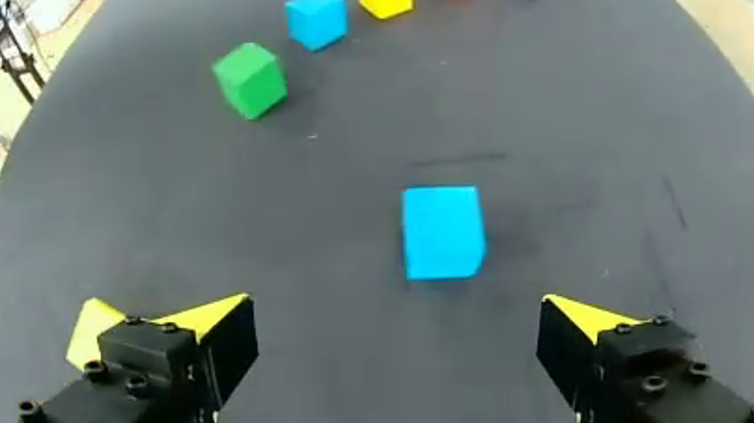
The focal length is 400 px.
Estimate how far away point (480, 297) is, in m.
0.167
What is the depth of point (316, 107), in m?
0.233
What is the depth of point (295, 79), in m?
0.248
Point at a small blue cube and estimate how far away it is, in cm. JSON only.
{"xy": [443, 215], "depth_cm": 15.8}
